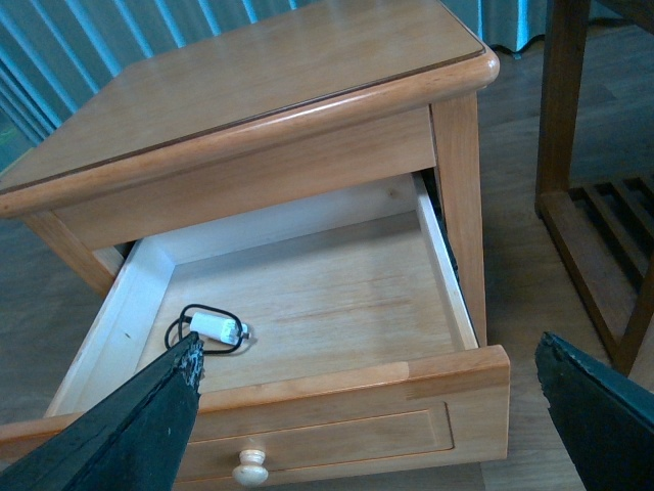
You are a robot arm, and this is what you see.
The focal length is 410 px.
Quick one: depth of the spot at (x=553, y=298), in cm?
From the lens, the spot at (x=553, y=298) is about 69.3 cm away.

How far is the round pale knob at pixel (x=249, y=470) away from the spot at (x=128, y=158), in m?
In the real scene, the round pale knob at pixel (x=249, y=470) and the spot at (x=128, y=158) are separated by 0.275 m, point to point.

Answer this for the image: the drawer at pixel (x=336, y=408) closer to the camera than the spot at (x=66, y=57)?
Yes.

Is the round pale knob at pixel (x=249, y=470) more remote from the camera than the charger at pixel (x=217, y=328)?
No.

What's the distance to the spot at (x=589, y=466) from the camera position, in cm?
In this image, the depth of the spot at (x=589, y=466) is roughly 8.2 cm.

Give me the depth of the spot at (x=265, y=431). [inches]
From the lens, the spot at (x=265, y=431) is about 11.0 in away.

